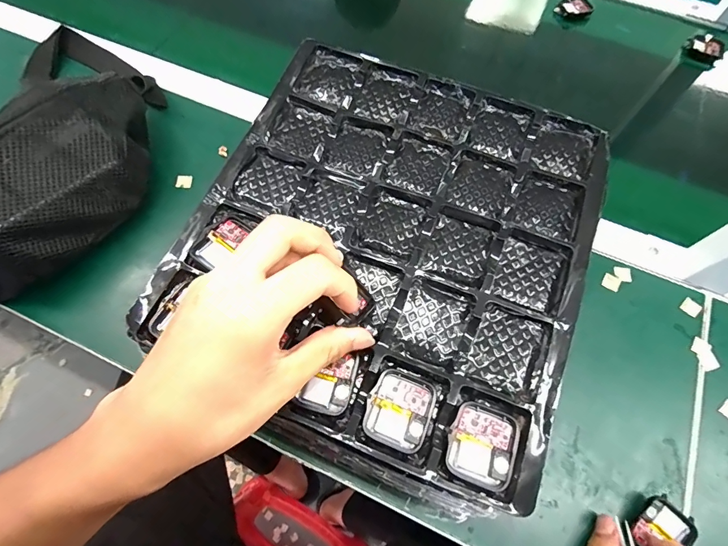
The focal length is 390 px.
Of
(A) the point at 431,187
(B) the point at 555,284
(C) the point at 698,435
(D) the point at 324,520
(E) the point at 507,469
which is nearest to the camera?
(E) the point at 507,469

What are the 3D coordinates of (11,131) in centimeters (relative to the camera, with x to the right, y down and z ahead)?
(-30.2, -12.1, 33.5)

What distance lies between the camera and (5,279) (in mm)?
342

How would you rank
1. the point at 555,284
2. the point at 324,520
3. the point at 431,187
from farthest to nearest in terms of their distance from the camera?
the point at 324,520
the point at 431,187
the point at 555,284

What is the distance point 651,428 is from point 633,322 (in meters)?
0.10

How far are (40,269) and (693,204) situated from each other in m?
0.81

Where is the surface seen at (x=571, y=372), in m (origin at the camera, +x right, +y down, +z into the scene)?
(0.190, 0.091, 0.358)

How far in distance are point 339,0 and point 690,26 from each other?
81.6 cm

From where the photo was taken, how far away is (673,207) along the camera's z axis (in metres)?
0.58

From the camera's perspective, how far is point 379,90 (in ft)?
1.10

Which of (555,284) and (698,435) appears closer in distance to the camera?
(555,284)

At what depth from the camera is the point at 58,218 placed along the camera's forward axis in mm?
349

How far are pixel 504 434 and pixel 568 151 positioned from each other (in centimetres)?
22.0

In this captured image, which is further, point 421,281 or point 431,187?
point 431,187

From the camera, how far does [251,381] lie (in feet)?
0.61

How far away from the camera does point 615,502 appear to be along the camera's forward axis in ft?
1.03

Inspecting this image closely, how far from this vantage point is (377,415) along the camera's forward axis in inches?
9.31

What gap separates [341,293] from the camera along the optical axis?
20.9 centimetres

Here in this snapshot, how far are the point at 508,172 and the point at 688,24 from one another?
51.6 centimetres

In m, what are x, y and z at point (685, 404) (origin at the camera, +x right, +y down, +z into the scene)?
(0.284, 0.116, 0.346)

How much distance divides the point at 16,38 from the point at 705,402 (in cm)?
106.3

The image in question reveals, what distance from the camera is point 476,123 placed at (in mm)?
321
